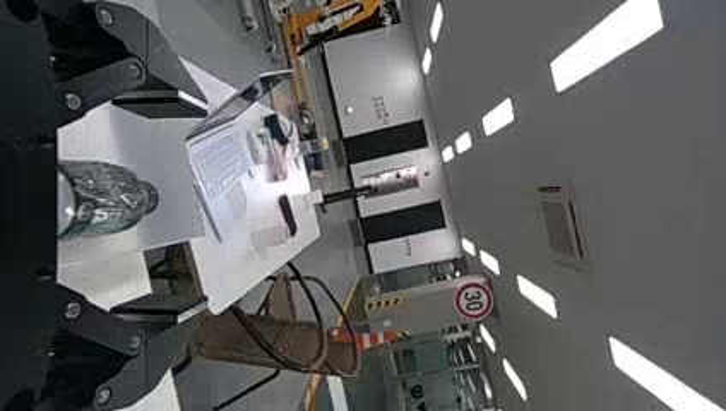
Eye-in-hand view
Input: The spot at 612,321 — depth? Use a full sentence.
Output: The spot at 612,321 sits 3.17 m from the camera.
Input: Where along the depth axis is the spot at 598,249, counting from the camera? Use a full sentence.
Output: From where the picture was taken, the spot at 598,249 is about 3.16 m away.
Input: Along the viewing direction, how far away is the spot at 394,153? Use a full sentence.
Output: Seen from the camera, the spot at 394,153 lies at a depth of 9.62 m.
